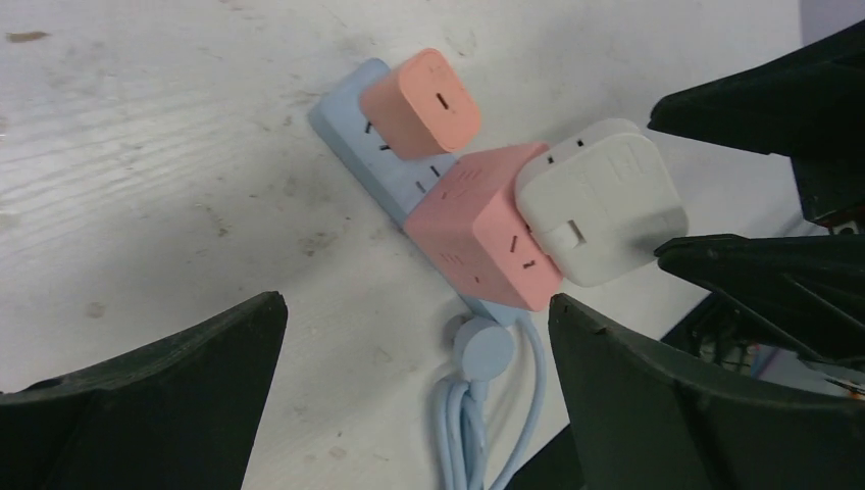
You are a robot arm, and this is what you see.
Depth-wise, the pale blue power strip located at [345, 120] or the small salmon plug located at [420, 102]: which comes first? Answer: Going with the small salmon plug.
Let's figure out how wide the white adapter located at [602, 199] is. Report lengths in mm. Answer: 57 mm or so.
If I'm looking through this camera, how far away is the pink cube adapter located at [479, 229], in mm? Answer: It's roughly 186 mm from the lens.
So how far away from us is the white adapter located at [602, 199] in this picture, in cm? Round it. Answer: I'd say 17 cm.
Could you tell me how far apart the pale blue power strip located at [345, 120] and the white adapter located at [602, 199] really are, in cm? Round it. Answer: Looks like 12 cm.
